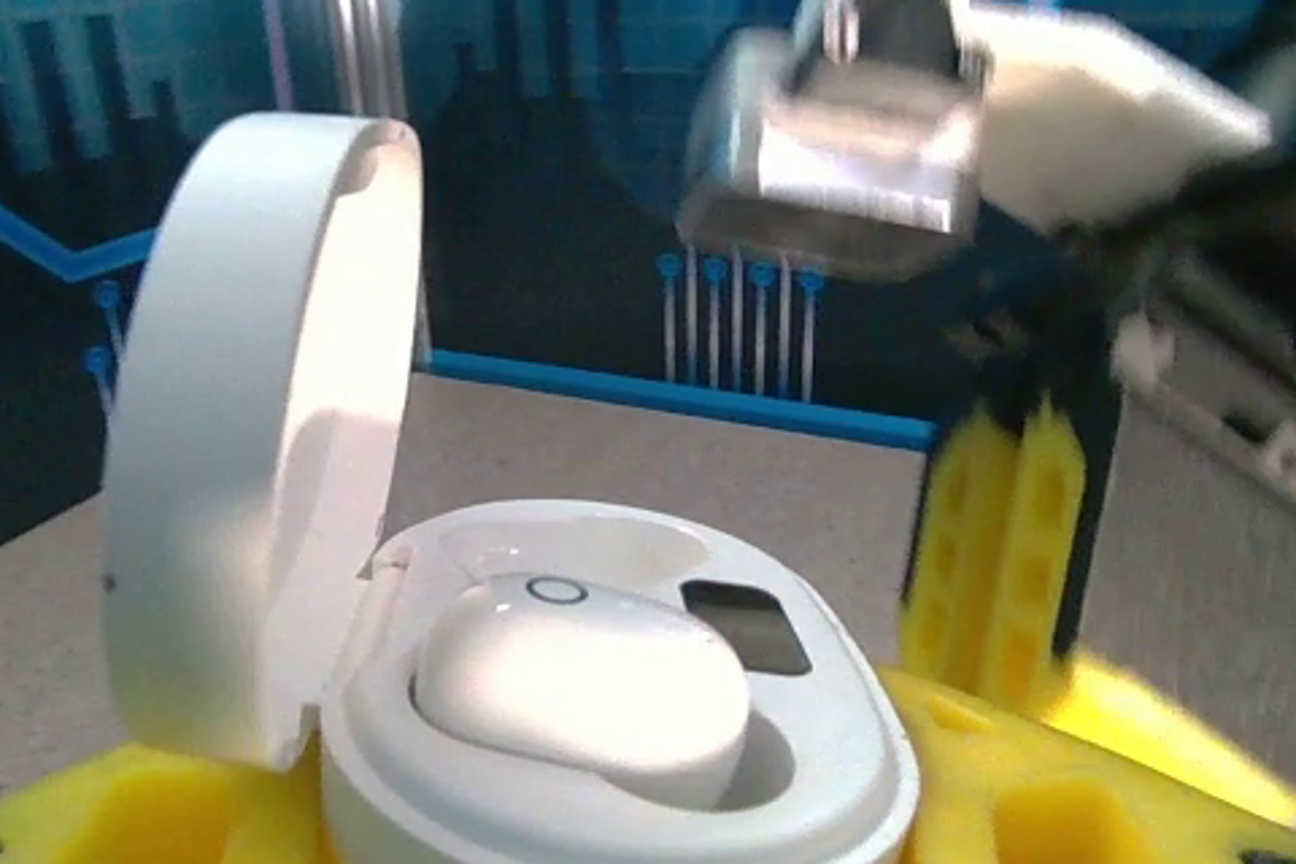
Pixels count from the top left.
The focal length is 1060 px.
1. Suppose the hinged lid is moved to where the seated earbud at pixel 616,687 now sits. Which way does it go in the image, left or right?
Right.
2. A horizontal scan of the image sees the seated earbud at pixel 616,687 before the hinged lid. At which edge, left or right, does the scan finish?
Left.
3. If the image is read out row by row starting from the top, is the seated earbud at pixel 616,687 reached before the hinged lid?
No.
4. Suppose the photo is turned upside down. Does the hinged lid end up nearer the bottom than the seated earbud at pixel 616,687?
Yes.
